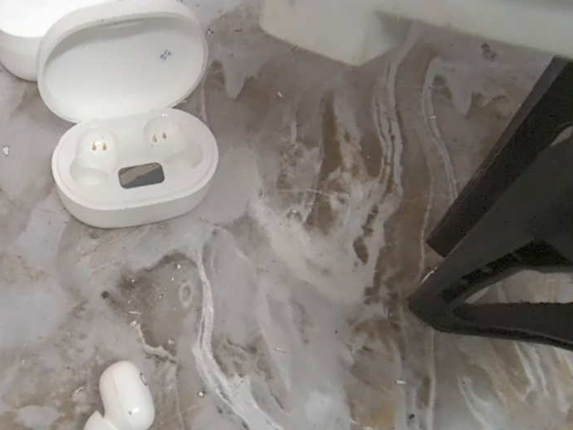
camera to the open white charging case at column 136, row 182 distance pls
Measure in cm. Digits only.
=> 18.9
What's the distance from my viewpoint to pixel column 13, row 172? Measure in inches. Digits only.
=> 7.9
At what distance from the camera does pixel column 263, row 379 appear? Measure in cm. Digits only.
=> 18.1
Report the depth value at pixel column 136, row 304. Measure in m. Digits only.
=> 0.184
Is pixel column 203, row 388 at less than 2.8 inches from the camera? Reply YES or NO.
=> NO.
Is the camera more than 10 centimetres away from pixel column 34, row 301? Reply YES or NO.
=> YES.
